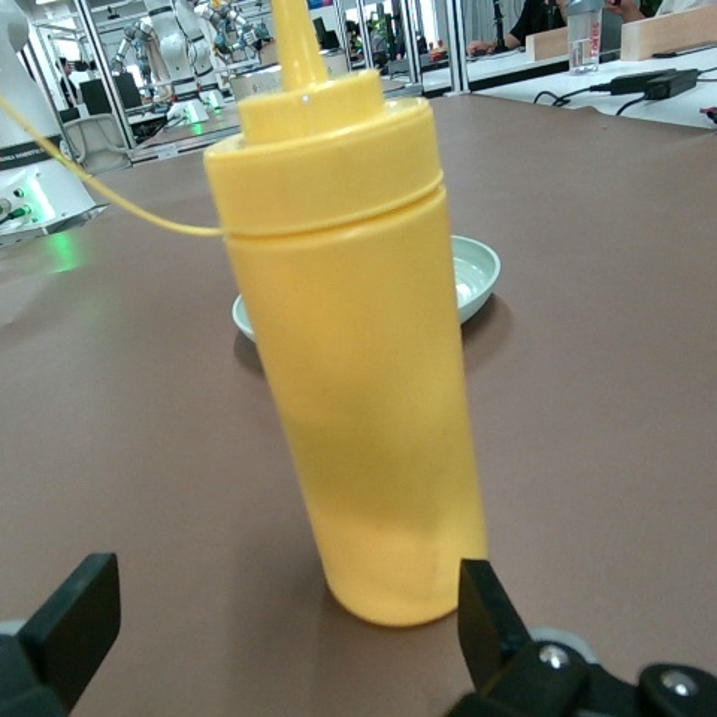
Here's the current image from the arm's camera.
Operator: Fingertips to the yellow squeeze bottle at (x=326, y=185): how far?
Robot: 0.105 metres
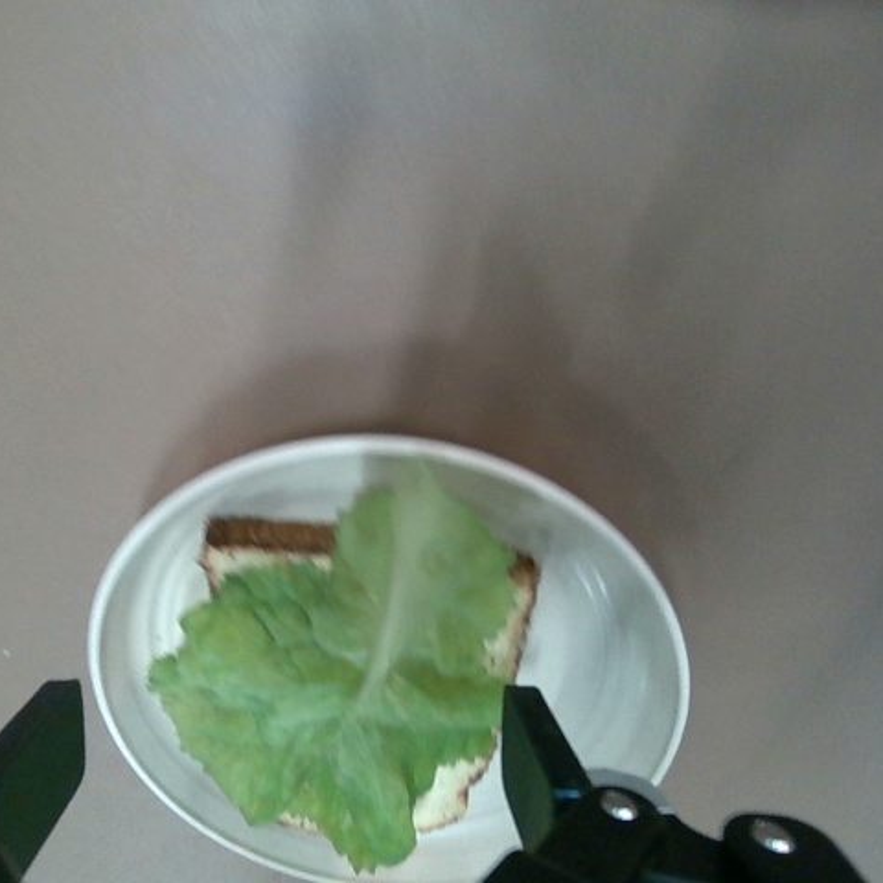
Operator: Fingertips to the lettuce: how far?
Robot: 0.044 metres
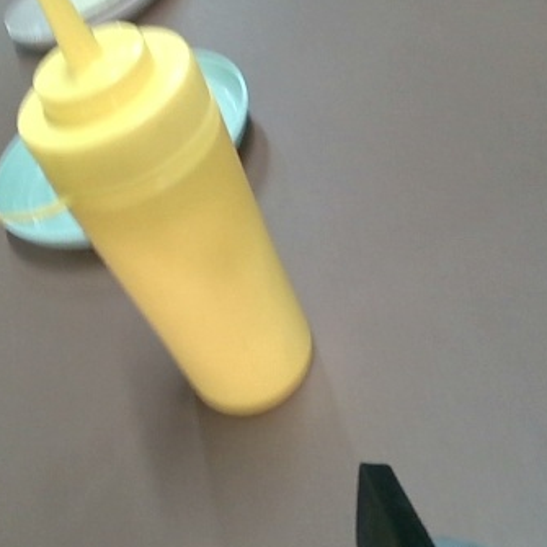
Operator: Fingertips to the yellow squeeze bottle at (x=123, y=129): how far?
Robot: 0.097 metres
